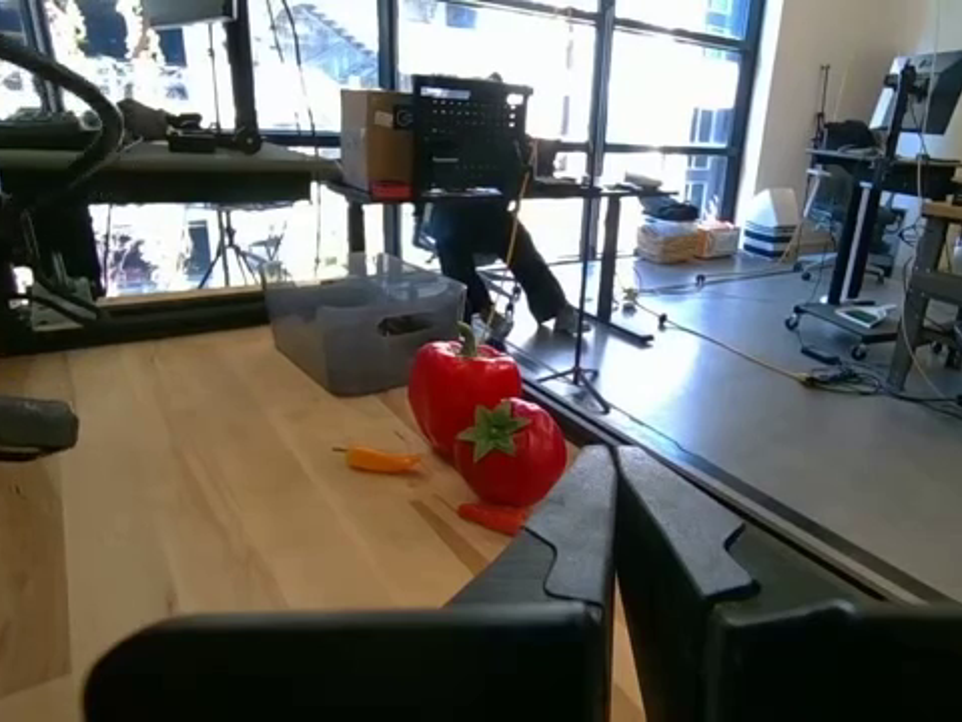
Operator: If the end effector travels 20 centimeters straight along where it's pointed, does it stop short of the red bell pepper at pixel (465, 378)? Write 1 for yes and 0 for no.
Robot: 1
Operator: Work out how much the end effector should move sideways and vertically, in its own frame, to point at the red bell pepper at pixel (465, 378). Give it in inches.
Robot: Left by 3.1 inches, down by 4.4 inches
